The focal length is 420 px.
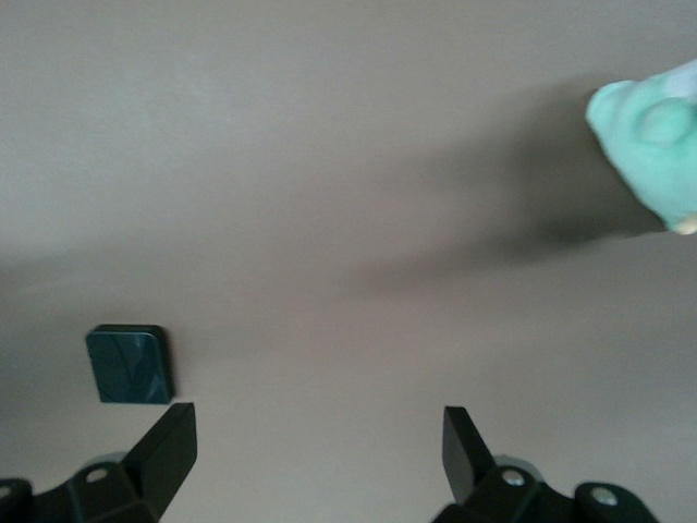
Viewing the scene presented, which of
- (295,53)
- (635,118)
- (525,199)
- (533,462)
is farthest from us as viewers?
(533,462)

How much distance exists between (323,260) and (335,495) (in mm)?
279

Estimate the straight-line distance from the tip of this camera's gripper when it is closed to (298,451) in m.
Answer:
0.329

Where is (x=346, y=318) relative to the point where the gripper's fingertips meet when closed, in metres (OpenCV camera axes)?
(0.007, -0.007, 0.237)

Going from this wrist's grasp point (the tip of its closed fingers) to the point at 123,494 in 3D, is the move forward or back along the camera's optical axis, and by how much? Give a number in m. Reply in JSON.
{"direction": "back", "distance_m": 0.062}

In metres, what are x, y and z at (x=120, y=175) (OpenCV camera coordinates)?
(-0.202, -0.076, 0.366)

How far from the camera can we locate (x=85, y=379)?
43.9 centimetres

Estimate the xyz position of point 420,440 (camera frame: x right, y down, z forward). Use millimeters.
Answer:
(73, 187, 443)

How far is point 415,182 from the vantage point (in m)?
0.356

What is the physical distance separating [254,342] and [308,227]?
131mm

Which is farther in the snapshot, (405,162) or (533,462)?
(533,462)

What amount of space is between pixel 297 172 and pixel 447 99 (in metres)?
0.135

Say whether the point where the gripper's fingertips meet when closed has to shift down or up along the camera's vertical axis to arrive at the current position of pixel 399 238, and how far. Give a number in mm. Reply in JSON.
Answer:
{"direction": "up", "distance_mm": 82}

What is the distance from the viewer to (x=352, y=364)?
41.6cm

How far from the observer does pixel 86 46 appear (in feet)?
1.092

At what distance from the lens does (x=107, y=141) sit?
1.170 feet

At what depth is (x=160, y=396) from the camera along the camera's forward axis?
1.385 ft

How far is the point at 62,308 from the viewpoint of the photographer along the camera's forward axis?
0.412 m

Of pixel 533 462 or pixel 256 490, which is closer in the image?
pixel 533 462

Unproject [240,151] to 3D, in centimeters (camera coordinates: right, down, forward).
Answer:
(-9.4, -9.4, 35.4)

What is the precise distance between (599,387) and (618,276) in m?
0.117

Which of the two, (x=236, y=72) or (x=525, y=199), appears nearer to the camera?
(x=236, y=72)

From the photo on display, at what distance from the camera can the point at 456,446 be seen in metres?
0.128

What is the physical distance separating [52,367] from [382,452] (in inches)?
14.10

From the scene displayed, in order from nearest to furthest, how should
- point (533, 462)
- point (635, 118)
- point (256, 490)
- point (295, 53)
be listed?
point (635, 118), point (295, 53), point (533, 462), point (256, 490)

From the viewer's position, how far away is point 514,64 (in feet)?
1.058

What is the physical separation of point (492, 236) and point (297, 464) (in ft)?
1.047
